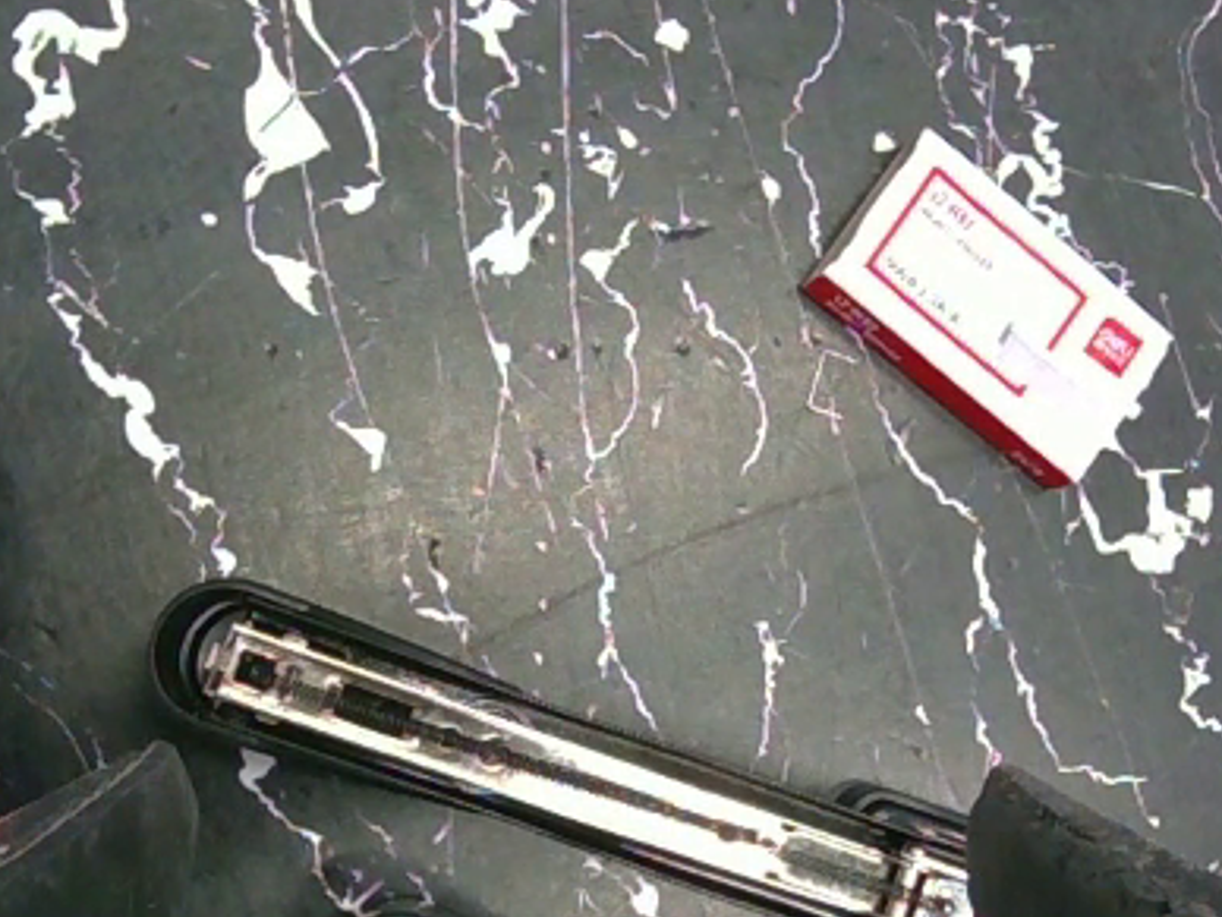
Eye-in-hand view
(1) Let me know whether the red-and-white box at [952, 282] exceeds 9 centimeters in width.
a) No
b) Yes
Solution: a
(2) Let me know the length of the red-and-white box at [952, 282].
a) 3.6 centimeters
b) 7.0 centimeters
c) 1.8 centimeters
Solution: b
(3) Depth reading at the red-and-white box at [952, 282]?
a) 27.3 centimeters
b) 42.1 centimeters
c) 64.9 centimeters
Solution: a
